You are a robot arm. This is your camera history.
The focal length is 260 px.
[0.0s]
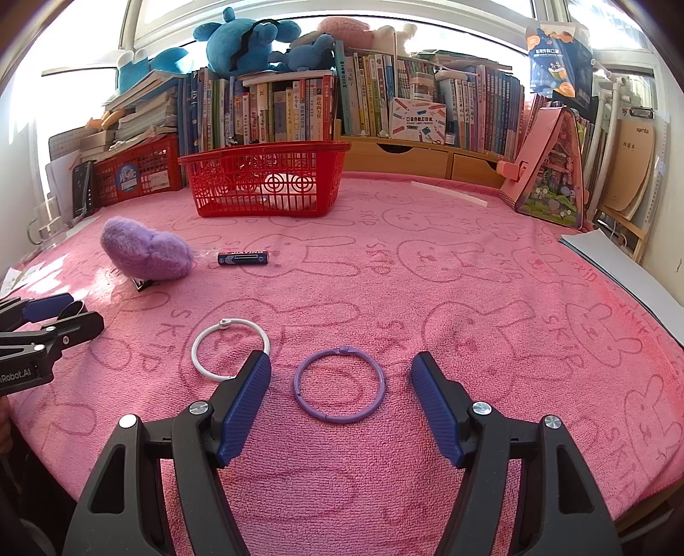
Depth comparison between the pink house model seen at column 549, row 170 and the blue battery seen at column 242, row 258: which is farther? the pink house model
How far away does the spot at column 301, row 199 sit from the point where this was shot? 283 millimetres
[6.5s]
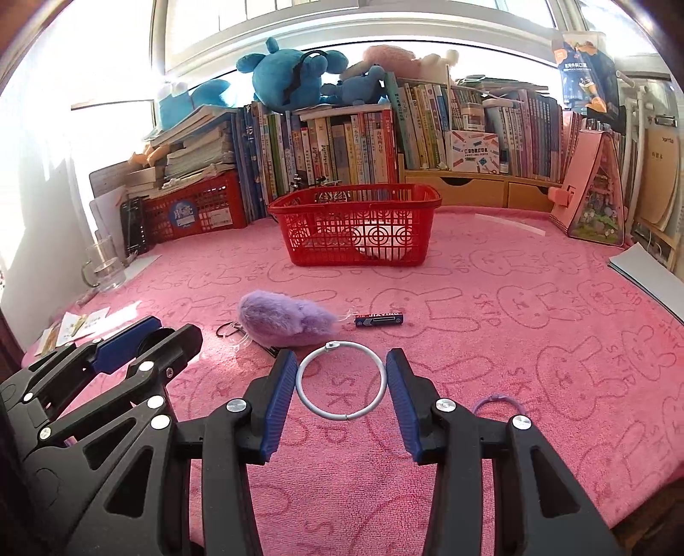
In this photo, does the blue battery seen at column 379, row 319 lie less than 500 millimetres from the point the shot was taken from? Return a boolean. true
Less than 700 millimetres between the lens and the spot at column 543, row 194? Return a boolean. true
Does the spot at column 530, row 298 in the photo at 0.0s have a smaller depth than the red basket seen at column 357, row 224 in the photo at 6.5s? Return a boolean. true
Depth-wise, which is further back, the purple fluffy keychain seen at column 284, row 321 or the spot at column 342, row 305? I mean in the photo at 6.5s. the spot at column 342, row 305
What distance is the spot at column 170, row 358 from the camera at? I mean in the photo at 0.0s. 120 millimetres
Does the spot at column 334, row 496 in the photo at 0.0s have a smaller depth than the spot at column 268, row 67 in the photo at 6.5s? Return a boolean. true
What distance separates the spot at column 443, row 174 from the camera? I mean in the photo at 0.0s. 491 millimetres
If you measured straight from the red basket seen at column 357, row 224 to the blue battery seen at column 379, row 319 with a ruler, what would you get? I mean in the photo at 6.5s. 123 millimetres
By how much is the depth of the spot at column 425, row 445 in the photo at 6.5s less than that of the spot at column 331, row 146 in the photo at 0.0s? 176 millimetres
